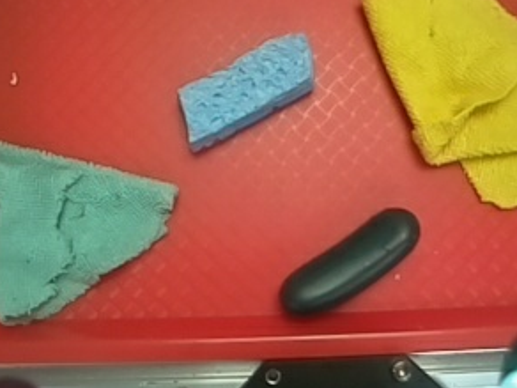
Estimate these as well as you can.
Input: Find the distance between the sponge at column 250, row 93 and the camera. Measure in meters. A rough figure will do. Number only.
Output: 0.27
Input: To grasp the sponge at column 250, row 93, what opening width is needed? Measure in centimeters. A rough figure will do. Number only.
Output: 3
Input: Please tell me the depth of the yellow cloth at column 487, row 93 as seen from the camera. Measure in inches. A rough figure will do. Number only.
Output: 11
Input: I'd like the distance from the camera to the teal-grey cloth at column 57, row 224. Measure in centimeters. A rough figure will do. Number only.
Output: 27
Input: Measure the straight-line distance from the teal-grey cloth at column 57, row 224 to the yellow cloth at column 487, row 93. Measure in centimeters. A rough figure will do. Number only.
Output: 21
